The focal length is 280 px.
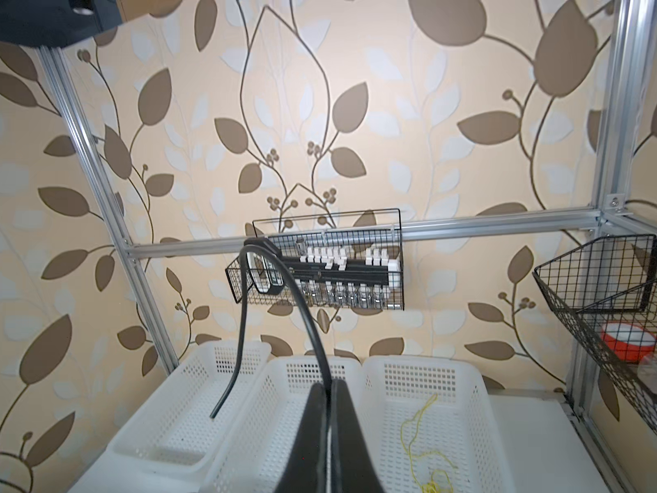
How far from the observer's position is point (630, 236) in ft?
1.494

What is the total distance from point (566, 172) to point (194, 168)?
2.723 ft

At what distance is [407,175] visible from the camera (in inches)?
23.44

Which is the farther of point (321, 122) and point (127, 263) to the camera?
point (127, 263)

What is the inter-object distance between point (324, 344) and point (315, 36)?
0.714 metres

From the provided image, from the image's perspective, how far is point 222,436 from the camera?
58.4 cm

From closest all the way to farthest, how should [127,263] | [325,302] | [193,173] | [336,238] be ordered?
[325,302] < [336,238] < [193,173] < [127,263]

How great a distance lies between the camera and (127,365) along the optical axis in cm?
86.4

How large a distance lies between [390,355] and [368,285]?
1.099 feet

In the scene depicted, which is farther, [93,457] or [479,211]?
[93,457]

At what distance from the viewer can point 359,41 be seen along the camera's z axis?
0.535m

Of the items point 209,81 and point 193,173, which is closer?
point 209,81

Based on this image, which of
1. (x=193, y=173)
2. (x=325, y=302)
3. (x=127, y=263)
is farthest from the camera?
(x=127, y=263)

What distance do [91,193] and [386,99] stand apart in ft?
2.770

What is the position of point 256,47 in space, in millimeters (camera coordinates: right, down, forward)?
(-154, -401, 584)

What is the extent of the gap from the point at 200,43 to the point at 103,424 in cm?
98.0

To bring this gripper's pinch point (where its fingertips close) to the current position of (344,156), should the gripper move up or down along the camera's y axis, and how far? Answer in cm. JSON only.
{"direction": "up", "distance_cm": 23.7}

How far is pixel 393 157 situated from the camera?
23.26 inches

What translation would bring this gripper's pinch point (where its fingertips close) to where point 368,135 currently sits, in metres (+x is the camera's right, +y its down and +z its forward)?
(0.089, -0.271, 0.492)

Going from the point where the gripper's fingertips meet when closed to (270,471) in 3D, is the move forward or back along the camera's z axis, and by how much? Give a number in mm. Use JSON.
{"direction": "back", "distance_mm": 35}

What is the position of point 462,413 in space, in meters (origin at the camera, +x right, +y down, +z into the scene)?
(0.306, 0.355, 0.638)

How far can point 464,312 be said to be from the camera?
67.0 cm

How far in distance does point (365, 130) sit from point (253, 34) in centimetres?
30.6

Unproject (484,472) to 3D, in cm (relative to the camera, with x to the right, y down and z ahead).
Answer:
(28.0, 38.1, 50.7)

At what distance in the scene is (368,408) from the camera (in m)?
0.621

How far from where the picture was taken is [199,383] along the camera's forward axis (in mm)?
844

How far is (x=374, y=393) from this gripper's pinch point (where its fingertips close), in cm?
65.6
